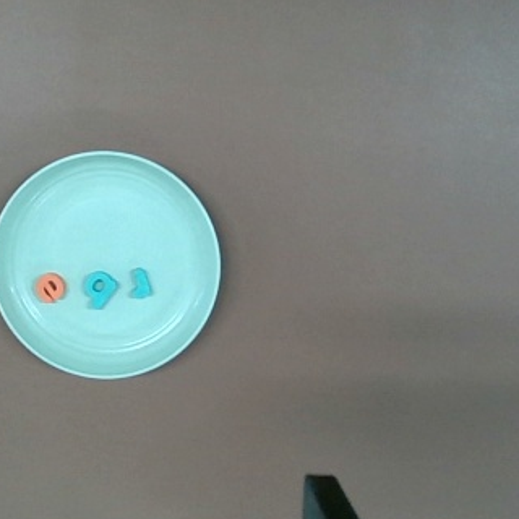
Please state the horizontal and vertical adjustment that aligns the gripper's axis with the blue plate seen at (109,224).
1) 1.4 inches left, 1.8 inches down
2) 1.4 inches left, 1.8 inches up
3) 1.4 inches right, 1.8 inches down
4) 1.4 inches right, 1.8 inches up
2) 1.4 inches left, 1.8 inches up
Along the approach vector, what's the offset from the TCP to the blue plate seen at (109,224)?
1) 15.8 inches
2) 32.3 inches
1) 15.8 inches
